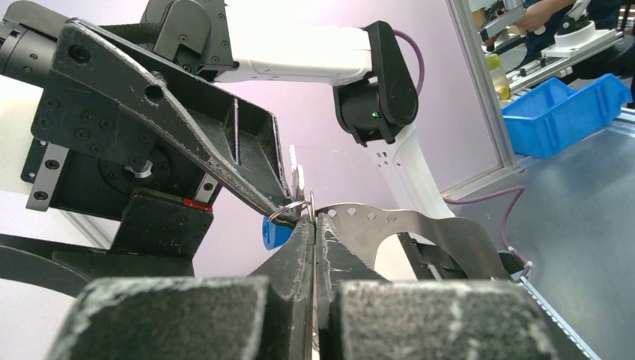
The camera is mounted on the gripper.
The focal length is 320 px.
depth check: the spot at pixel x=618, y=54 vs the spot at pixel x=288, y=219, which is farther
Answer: The spot at pixel x=618, y=54
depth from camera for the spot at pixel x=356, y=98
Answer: 41 centimetres
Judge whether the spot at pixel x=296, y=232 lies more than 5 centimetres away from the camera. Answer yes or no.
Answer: Yes
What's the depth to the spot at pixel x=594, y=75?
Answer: 119 centimetres
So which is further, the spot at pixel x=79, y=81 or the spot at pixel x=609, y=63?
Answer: The spot at pixel x=609, y=63
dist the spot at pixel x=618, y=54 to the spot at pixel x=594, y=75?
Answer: 13 centimetres
